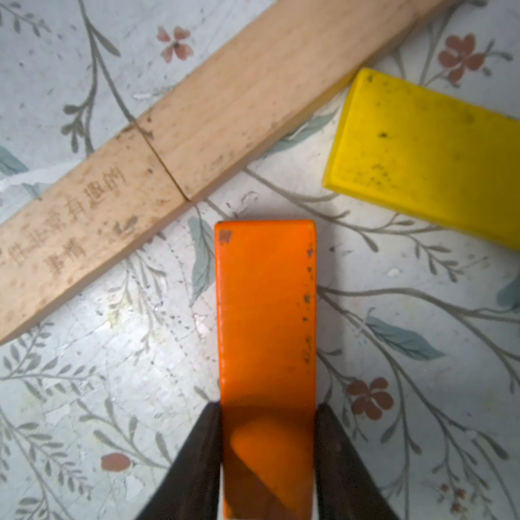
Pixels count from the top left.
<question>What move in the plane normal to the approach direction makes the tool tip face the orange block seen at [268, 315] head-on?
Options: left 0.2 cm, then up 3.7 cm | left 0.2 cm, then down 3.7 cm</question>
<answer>left 0.2 cm, then up 3.7 cm</answer>
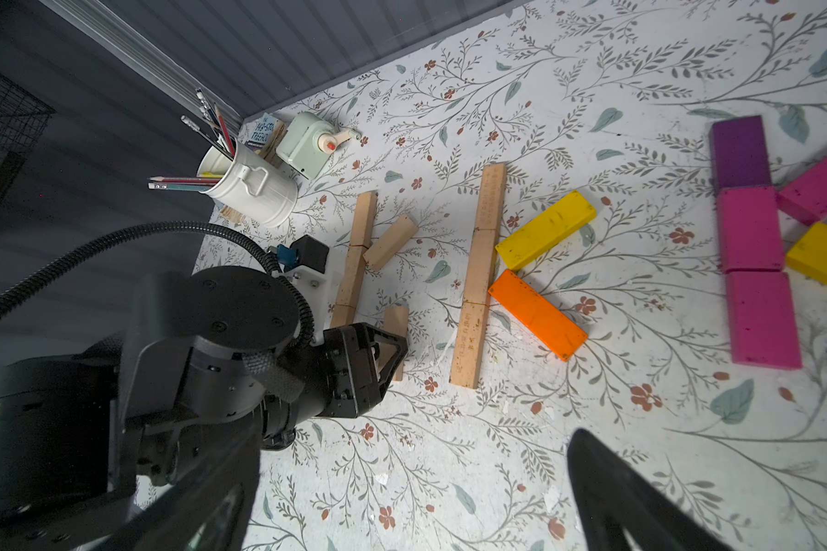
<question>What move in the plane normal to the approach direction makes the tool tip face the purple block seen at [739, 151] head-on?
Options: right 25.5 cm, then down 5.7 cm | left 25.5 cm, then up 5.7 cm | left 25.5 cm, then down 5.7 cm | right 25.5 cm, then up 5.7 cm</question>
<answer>right 25.5 cm, then up 5.7 cm</answer>
